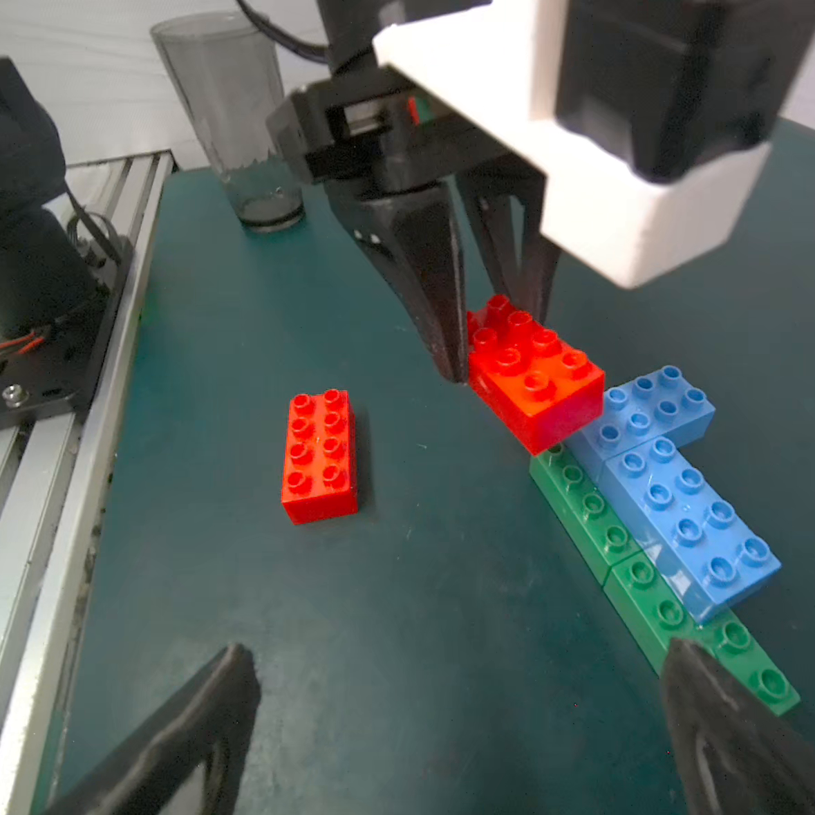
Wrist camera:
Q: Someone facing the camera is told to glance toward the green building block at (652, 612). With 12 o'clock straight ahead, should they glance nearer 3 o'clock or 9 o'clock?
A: 9 o'clock
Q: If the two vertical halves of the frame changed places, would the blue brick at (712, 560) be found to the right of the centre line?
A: no
